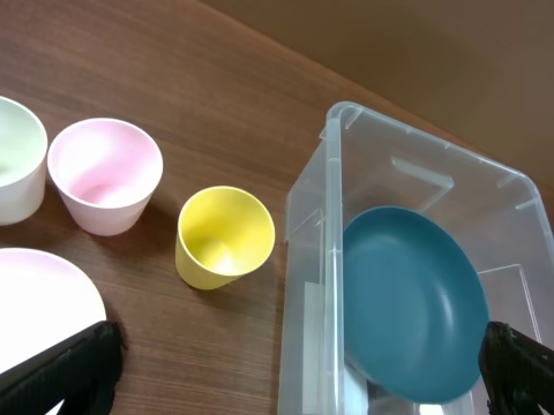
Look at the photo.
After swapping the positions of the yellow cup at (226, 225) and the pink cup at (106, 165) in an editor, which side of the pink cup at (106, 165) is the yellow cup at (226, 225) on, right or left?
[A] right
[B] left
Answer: B
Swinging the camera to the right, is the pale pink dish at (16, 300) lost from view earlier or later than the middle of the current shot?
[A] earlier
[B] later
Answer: A
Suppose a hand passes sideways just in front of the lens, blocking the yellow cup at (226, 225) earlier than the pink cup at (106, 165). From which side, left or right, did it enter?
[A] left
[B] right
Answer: B
